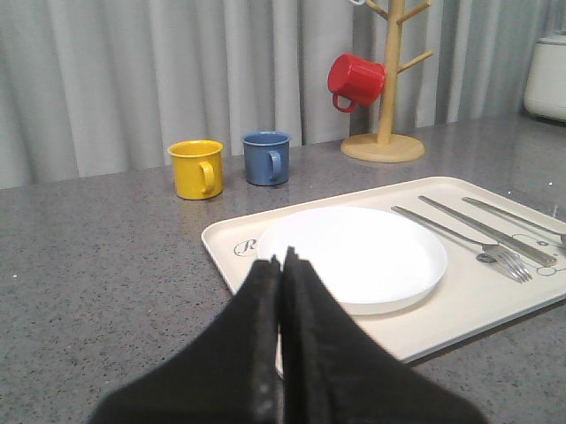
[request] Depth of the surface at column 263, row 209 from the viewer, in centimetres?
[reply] Roughly 58.2 centimetres
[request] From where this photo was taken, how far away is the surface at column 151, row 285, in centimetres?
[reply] Roughly 42.2 centimetres
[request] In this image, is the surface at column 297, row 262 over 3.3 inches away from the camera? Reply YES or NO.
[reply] YES
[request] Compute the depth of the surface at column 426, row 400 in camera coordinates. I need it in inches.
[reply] Roughly 2.4 inches
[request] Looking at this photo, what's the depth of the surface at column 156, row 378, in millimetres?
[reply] Roughly 64 millimetres
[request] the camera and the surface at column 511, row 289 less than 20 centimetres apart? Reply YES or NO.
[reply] NO
